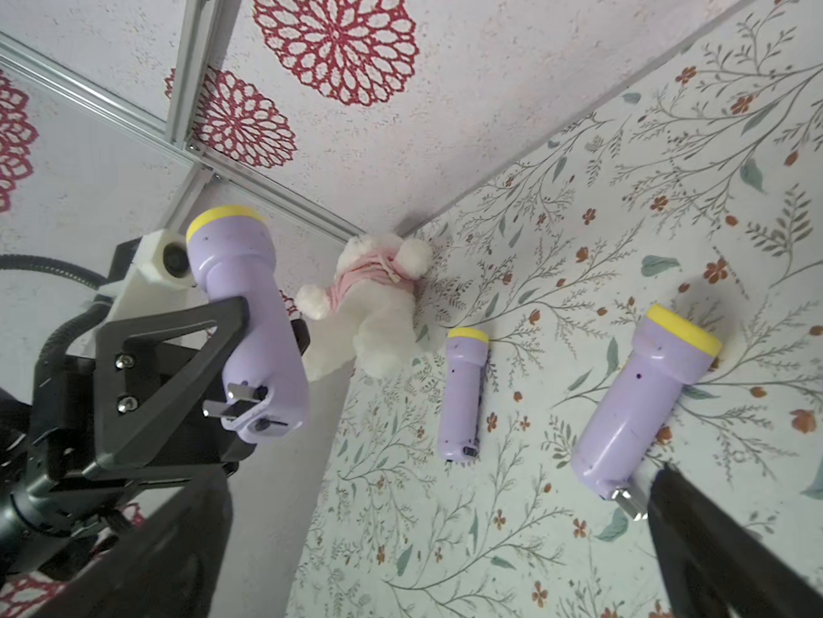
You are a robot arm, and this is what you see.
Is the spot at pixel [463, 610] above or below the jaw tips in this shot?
below
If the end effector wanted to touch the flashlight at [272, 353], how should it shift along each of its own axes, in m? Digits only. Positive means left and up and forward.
(0.079, -0.038, 0.093)
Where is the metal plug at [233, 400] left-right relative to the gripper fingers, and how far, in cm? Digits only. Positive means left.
9.3
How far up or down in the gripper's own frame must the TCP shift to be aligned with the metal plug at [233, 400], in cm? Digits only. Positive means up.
-5.1
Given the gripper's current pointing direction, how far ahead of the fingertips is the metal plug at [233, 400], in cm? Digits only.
7.9
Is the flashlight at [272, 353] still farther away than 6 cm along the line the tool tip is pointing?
yep
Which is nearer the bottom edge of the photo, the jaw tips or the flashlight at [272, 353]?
the jaw tips
